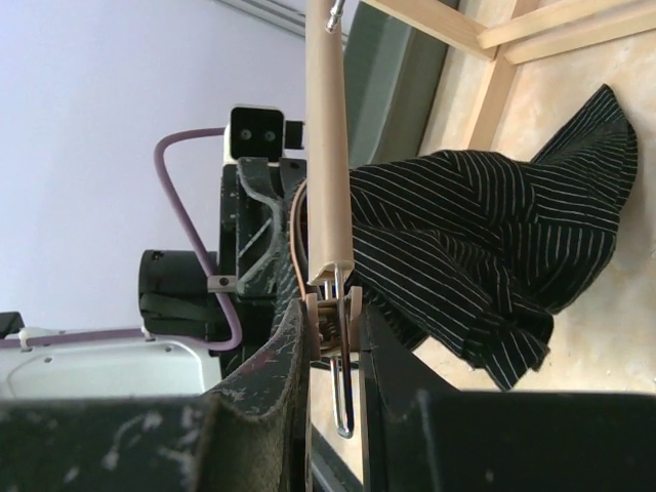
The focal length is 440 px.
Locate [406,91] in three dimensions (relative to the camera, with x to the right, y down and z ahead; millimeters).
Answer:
(91, -177, 505)

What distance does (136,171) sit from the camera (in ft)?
2.627

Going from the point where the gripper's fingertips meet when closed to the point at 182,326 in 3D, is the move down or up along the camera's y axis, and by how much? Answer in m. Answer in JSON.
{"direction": "down", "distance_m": 0.044}

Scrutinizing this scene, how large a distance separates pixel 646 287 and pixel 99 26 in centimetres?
88.1

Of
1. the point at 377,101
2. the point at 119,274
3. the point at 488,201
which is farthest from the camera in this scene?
the point at 119,274

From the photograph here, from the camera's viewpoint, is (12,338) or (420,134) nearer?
(12,338)

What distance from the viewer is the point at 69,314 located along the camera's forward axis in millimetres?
770

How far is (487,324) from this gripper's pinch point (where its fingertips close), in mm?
85

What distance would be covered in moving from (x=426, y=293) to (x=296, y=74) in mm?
786

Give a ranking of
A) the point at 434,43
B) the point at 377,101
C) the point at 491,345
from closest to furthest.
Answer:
1. the point at 491,345
2. the point at 434,43
3. the point at 377,101

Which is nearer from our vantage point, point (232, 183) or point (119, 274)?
point (232, 183)

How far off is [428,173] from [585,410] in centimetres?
21.3

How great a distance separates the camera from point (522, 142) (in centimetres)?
36.8

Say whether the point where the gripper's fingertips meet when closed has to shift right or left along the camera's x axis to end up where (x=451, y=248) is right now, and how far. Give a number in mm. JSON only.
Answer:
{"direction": "right", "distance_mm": 56}

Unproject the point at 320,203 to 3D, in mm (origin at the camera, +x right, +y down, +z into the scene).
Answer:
(-2, -14, 144)

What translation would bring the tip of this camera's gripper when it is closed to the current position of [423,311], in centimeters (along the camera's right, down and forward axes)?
(3.9, 0.9, 5.8)

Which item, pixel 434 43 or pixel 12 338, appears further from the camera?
pixel 434 43

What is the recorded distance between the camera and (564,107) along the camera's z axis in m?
0.332

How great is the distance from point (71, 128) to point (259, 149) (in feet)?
1.902

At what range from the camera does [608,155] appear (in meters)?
0.265

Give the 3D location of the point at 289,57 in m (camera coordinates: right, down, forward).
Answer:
(-0.075, -0.374, 0.887)

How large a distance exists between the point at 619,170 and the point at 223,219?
10.06 inches

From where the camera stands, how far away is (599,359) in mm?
258

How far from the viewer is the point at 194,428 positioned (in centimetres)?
3.3

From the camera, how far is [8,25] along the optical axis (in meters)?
0.738

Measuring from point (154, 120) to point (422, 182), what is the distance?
27.73 inches

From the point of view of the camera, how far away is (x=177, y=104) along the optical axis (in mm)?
822
